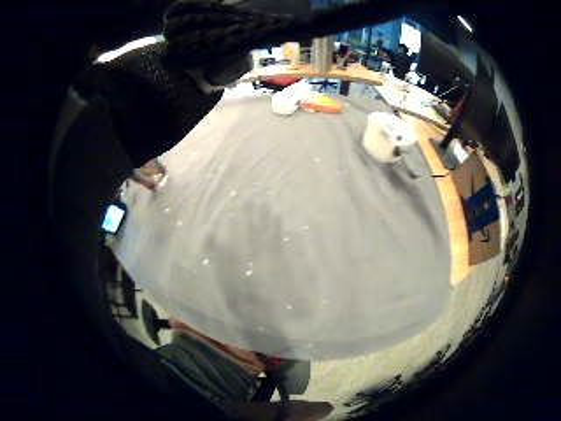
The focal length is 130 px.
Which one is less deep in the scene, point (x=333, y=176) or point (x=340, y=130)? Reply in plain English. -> Point (x=333, y=176) sits closer.
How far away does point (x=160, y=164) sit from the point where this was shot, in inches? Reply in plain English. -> It's 11.9 inches away.
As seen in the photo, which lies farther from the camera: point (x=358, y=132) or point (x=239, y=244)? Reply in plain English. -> Point (x=358, y=132) is deeper.
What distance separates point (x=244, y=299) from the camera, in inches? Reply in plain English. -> Point (x=244, y=299) sits about 7.2 inches away.
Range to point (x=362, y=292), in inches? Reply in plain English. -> Roughly 6.7 inches from the viewpoint.
